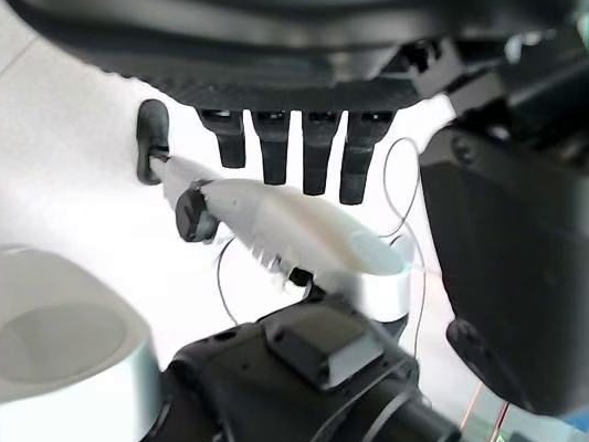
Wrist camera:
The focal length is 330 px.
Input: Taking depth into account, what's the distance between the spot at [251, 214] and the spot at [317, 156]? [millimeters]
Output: 229 millimeters
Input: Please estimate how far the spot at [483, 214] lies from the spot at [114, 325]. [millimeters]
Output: 173 millimeters
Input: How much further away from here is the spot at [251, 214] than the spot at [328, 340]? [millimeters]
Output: 187 millimeters
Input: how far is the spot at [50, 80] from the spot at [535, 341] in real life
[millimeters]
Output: 702 millimeters
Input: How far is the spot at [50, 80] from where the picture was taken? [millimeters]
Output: 541 millimeters
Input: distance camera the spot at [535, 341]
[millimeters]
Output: 64 millimeters
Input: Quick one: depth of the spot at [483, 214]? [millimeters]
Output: 62 millimeters
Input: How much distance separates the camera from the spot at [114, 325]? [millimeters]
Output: 167 millimeters
